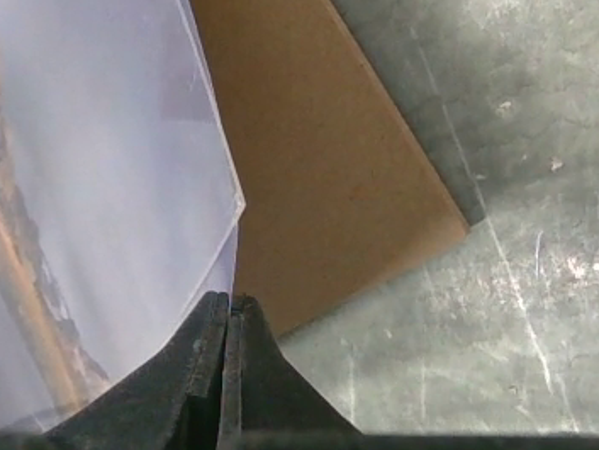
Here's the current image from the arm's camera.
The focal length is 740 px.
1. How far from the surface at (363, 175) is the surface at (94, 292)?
15.6 cm.
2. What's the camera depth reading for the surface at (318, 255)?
20.4 cm.
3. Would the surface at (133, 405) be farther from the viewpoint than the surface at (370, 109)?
No.
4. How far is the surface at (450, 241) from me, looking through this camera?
17.4 cm.
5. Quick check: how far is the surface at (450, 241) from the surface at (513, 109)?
3.5 cm.
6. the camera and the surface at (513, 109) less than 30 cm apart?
Yes.
